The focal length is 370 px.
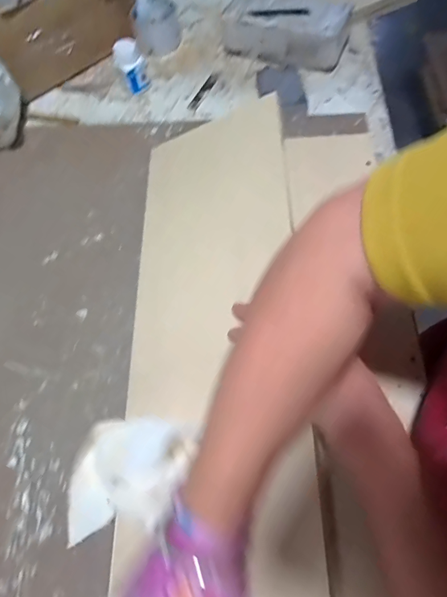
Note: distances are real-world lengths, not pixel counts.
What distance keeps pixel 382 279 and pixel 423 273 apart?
0.77 inches

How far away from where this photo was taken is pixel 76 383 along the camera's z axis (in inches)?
16.44

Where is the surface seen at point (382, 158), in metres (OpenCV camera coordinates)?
(0.238, -0.209, 0.549)

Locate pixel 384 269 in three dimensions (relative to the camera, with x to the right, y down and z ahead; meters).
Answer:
(0.083, -0.015, 0.190)

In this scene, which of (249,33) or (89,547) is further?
(249,33)

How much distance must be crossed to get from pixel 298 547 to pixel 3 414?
0.332 m

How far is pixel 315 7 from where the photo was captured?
61.3 cm

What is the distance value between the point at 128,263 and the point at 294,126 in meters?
0.345

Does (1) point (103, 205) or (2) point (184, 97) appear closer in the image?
(1) point (103, 205)

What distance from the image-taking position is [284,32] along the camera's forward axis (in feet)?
2.015

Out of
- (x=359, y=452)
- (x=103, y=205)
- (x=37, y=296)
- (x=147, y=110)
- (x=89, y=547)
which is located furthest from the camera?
(x=147, y=110)

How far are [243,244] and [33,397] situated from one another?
0.293m

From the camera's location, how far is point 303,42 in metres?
0.616

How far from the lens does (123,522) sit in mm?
335

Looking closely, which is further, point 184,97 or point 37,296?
point 184,97

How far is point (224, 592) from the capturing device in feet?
0.740

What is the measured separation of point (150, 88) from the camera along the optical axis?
65.8 centimetres

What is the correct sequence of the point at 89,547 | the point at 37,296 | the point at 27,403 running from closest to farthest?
the point at 89,547 → the point at 27,403 → the point at 37,296

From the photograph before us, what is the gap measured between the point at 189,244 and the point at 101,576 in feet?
1.142

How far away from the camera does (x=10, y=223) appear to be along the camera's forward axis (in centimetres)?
50.6

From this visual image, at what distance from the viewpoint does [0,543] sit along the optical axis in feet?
1.152

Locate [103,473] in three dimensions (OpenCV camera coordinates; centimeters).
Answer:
(-11.3, 16.5, 34.6)

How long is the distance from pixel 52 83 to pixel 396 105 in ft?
6.448
